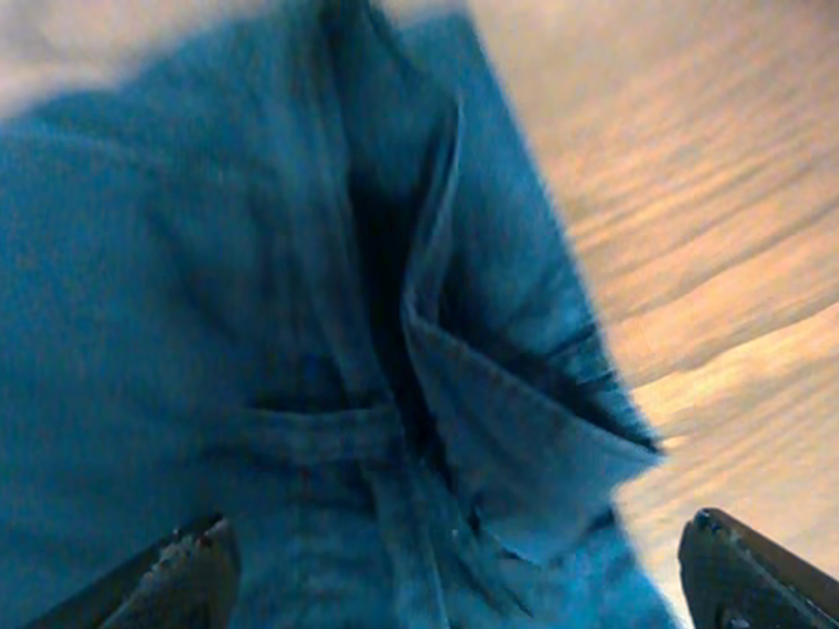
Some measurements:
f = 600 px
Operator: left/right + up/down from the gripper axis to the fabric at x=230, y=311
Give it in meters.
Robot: left 0.057 m / up 0.012 m
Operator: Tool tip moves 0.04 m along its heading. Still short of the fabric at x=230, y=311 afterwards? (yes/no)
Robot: yes
